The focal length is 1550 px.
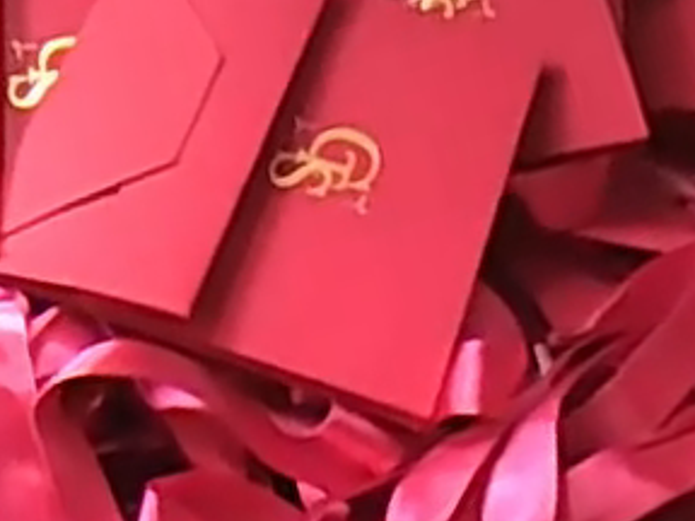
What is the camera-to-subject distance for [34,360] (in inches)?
16.24

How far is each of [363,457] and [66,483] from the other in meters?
0.08

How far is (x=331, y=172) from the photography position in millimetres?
465

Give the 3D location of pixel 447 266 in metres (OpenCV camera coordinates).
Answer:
(0.028, 0.002, 0.451)

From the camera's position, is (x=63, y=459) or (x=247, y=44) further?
(x=247, y=44)

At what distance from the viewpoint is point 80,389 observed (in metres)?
0.42

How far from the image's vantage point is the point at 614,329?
458 mm

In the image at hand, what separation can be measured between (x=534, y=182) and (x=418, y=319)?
3.25 inches

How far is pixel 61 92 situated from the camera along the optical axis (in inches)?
18.69

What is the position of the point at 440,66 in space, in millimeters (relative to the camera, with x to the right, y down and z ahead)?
(29, -61, 492)

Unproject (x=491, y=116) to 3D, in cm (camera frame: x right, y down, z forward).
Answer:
(4.4, -4.4, 48.1)

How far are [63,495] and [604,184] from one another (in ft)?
0.68

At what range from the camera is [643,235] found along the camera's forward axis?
49.7 cm

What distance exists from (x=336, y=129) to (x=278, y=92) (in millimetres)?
21

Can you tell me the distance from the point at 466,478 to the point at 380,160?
0.360ft

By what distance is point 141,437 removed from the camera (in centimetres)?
45.9

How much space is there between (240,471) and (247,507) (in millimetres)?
10

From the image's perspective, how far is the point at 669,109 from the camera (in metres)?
0.55

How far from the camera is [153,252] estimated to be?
43.2cm

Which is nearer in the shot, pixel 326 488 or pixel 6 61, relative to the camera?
pixel 326 488
